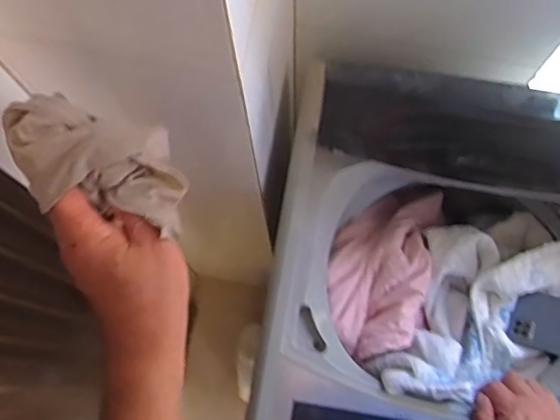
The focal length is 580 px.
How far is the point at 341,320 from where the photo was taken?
821mm

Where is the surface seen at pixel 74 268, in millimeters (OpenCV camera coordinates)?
(-135, 38, 387)

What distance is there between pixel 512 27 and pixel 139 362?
2.237 ft

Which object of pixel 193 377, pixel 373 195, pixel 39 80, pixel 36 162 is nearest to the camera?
pixel 36 162

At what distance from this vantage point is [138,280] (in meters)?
0.383

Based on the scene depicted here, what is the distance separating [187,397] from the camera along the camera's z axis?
151.8cm

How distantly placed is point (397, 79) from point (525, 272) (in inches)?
13.68

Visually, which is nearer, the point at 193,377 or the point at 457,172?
the point at 457,172

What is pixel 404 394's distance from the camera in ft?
2.329

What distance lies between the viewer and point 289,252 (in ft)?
2.473

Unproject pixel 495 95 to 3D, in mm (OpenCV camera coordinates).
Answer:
(230, -122, 615)

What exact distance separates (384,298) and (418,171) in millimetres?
183

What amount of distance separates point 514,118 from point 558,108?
0.149 ft

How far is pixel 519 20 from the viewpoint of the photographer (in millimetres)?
785

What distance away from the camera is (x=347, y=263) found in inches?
32.41

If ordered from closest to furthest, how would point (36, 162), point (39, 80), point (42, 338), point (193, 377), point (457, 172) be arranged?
point (36, 162)
point (39, 80)
point (42, 338)
point (457, 172)
point (193, 377)

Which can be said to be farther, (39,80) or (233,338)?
(233,338)

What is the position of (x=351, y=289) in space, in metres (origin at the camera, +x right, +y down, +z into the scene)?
(0.101, 0.113, 0.822)

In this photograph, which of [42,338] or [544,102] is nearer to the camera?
[544,102]

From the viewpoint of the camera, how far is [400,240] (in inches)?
32.79

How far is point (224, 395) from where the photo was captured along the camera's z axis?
5.097 ft

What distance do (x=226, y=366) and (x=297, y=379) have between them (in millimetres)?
894

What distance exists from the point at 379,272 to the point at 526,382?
0.231m
